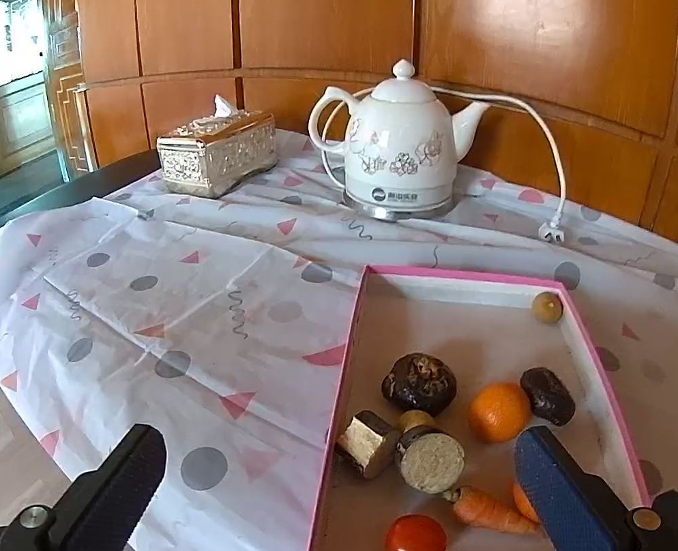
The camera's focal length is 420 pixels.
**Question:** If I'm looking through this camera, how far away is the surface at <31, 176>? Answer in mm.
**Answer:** The depth is 2867 mm.

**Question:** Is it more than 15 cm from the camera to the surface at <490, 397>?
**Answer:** Yes.

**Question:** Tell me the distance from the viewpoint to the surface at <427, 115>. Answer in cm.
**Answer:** I'd say 47.1 cm.

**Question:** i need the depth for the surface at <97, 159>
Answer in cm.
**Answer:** About 125.1 cm.

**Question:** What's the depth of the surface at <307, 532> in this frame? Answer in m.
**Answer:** Roughly 0.196 m from the viewpoint.

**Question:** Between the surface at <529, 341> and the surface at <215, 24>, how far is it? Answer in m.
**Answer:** 0.811 m or so.

